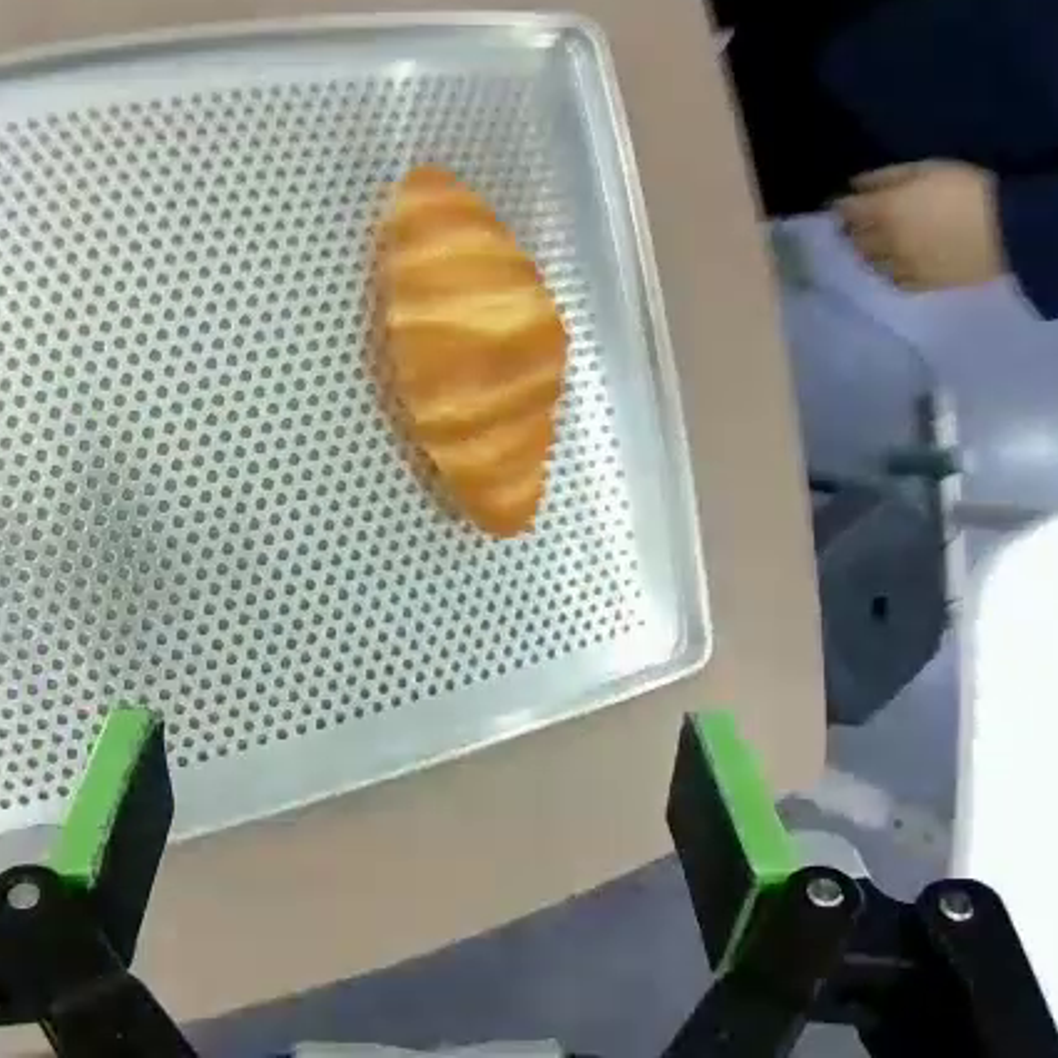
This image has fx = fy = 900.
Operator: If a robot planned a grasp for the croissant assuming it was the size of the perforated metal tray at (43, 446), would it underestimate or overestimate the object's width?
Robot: overestimate
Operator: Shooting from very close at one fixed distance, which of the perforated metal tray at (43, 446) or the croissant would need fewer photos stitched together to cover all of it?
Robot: the croissant
